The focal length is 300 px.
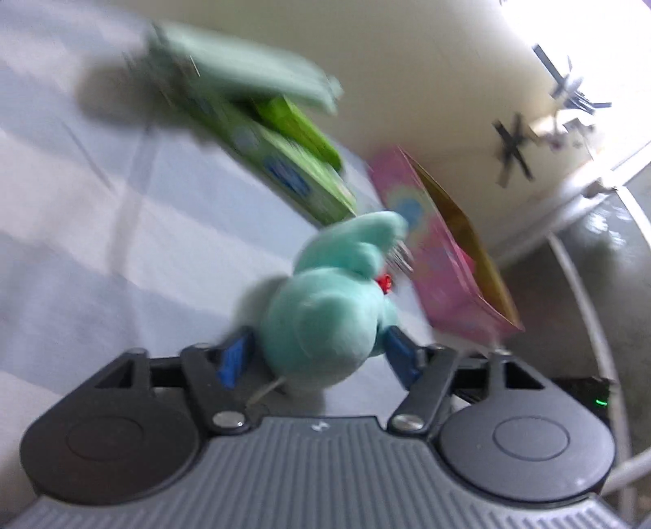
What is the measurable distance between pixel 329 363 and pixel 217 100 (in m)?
0.238

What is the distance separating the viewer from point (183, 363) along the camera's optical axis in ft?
0.280

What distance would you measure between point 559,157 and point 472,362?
2.484 ft

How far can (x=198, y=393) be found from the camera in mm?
69

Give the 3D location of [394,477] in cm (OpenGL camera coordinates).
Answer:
(1.4, -3.9, -4.4)

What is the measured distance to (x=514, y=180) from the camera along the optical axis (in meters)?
0.599

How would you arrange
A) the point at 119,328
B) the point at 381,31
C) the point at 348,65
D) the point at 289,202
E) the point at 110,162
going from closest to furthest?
the point at 119,328 < the point at 110,162 < the point at 289,202 < the point at 381,31 < the point at 348,65

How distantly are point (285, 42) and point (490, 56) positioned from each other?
339mm

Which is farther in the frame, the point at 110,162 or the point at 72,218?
the point at 110,162

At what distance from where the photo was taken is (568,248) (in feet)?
1.985

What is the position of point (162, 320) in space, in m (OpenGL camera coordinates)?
(-0.076, -0.027, -0.132)

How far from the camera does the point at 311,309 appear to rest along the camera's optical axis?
4.88 inches

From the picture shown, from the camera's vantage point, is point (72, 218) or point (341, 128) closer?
point (72, 218)

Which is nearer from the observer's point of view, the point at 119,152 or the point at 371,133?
the point at 119,152

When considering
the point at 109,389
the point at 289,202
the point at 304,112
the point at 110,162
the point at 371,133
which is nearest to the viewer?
the point at 109,389

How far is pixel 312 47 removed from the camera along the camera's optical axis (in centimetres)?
35.6

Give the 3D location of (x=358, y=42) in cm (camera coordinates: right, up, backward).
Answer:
(5.7, 32.1, -35.3)

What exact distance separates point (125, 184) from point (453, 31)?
0.483 metres

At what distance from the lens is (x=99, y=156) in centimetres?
14.2

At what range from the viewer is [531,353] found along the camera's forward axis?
0.608 m

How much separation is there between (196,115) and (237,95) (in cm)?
4.1

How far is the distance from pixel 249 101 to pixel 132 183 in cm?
14.1

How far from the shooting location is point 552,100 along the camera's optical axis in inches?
16.29
